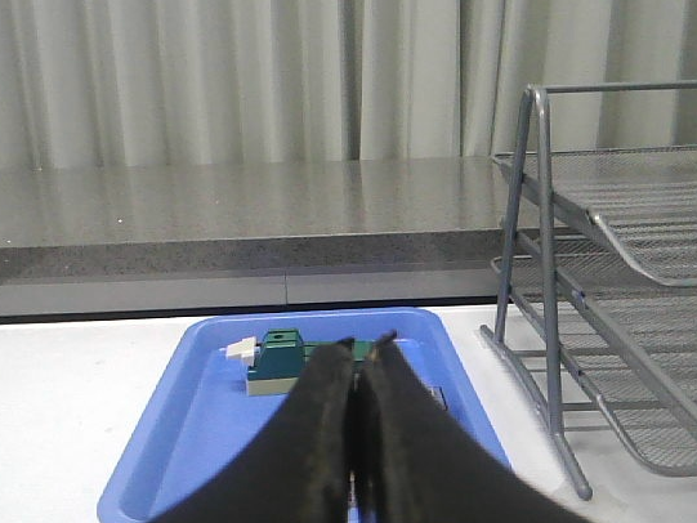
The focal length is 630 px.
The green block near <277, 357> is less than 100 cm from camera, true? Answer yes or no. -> Yes
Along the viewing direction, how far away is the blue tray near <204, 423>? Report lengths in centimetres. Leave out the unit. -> 52.6
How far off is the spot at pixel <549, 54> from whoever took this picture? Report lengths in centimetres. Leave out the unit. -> 124.6
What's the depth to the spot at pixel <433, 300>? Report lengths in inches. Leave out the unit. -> 29.9
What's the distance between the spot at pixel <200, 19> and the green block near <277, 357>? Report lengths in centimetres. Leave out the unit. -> 79.3
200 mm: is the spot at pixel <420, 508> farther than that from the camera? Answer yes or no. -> No
